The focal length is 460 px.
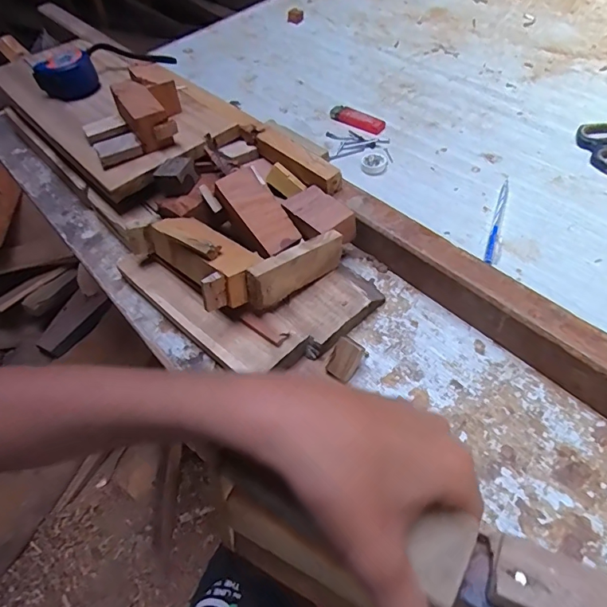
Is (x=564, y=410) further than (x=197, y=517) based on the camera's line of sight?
No

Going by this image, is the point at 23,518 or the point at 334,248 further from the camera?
the point at 23,518

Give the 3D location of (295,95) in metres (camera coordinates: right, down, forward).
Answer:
(-0.012, -0.318, 0.698)

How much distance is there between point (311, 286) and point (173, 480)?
0.81 metres

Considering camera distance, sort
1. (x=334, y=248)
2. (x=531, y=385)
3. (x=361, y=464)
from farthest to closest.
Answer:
(x=334, y=248) > (x=531, y=385) > (x=361, y=464)

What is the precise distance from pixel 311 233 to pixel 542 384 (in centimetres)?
24.0

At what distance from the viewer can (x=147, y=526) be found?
3.404 ft

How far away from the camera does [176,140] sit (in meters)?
0.51

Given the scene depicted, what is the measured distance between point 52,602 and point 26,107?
38.60 inches

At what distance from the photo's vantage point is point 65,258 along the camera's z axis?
4.390 feet

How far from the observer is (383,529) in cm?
16.8

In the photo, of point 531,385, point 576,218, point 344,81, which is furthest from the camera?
point 344,81

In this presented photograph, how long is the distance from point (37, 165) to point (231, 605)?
2.023ft

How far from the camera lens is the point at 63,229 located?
1.829 ft

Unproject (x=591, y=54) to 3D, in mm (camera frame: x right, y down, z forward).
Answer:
(443, -383, 703)

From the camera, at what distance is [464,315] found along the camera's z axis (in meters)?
0.42

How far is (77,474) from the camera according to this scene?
42.24 inches

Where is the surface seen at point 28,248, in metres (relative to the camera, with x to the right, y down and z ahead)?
(-0.832, -0.167, 1.381)

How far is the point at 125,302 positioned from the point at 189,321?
0.306 feet

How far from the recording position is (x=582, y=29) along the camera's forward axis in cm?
75.8

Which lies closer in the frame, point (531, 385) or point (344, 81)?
point (531, 385)

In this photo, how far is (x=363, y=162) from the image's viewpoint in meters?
0.58

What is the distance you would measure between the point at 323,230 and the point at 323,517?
30.1cm
